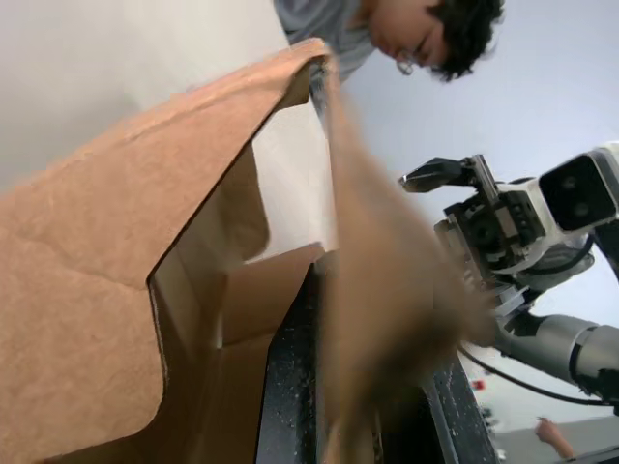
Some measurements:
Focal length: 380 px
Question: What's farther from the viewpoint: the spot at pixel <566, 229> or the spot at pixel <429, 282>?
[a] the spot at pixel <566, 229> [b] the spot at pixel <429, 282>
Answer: a

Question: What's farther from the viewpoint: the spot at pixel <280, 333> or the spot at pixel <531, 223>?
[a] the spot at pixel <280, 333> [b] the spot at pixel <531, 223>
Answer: b

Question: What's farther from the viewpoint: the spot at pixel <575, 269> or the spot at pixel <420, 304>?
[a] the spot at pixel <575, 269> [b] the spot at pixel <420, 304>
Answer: a

